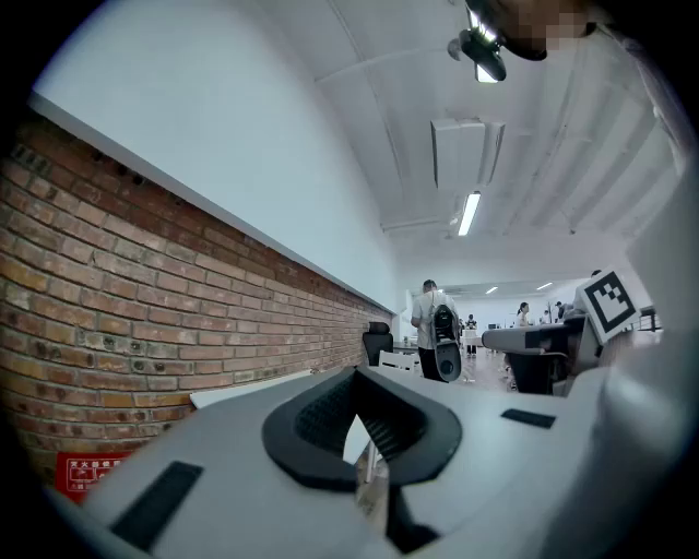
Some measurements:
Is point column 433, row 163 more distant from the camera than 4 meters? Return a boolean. False
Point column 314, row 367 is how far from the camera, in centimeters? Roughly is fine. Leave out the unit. 109
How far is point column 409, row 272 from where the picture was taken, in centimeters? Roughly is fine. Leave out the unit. 379
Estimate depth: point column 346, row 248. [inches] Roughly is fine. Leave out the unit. 55
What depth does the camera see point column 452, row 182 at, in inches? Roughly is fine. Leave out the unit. 65
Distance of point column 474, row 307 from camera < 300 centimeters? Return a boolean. False
